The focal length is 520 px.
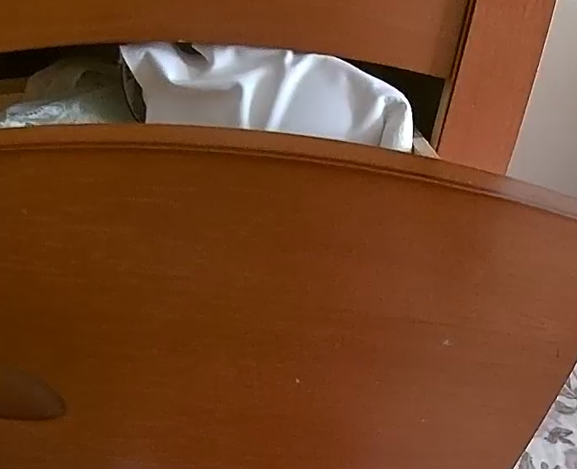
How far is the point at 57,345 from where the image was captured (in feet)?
0.407

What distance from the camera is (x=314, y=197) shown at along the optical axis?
0.108m

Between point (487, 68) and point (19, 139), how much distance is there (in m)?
0.247

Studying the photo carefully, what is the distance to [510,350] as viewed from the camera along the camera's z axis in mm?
122

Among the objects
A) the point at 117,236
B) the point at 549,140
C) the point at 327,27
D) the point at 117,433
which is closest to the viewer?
the point at 117,236

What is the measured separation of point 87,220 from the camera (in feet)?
0.361

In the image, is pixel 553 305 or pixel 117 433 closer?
pixel 553 305

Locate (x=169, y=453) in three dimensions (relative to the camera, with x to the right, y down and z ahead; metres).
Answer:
(-0.036, 0.063, 0.140)

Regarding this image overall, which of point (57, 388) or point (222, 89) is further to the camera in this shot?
point (222, 89)

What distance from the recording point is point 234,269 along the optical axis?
11.5 cm

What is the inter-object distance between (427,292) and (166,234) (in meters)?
0.060

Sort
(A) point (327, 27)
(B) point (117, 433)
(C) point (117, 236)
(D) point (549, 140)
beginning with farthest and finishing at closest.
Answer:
(D) point (549, 140)
(A) point (327, 27)
(B) point (117, 433)
(C) point (117, 236)

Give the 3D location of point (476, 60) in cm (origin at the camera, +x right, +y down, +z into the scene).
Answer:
(10.0, -10.4, 26.9)

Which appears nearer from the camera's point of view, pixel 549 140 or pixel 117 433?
pixel 117 433

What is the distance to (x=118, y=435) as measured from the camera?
0.138 metres

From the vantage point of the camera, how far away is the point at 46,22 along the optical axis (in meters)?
0.270

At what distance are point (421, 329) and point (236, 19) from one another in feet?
0.722

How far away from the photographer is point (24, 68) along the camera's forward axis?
40.2cm

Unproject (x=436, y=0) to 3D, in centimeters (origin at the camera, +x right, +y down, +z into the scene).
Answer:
(7.7, -13.7, 26.4)

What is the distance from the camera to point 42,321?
0.121 meters

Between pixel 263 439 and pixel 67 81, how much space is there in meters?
0.326

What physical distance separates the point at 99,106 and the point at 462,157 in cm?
23.4

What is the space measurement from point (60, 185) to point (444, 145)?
23.5cm
